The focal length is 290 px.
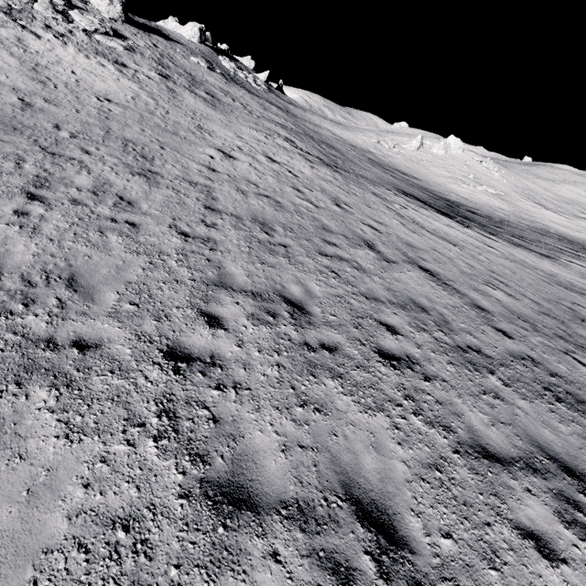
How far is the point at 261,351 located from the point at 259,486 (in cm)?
218

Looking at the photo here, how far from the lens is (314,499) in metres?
3.60

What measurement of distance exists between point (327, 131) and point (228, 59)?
74.0 ft

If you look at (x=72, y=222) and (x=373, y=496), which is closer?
(x=373, y=496)

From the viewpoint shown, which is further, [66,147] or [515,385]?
[66,147]

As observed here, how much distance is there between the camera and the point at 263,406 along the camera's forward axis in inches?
174

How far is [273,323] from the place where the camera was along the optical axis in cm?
598

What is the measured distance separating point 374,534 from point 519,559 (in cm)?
196

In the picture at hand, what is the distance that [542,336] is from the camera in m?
9.10

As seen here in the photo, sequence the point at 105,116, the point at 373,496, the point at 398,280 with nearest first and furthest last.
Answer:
the point at 373,496 → the point at 398,280 → the point at 105,116

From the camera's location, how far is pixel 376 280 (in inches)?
349

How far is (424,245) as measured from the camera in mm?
13141

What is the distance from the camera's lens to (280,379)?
492cm

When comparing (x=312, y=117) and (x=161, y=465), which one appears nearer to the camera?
(x=161, y=465)

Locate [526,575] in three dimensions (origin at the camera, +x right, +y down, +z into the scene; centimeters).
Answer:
(284, 344, 357)

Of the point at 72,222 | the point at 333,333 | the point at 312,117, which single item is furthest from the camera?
the point at 312,117

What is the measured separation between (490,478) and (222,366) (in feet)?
14.8

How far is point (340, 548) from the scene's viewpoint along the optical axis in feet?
10.7

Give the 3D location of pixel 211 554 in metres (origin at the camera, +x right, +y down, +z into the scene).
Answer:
(-0.81, 2.62, 2.94)

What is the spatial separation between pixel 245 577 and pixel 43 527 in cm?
198

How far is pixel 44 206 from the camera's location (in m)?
6.98

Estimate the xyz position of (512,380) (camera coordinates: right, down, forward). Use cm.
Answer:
(505, 202, 675)

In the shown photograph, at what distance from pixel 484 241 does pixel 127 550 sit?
2094 cm
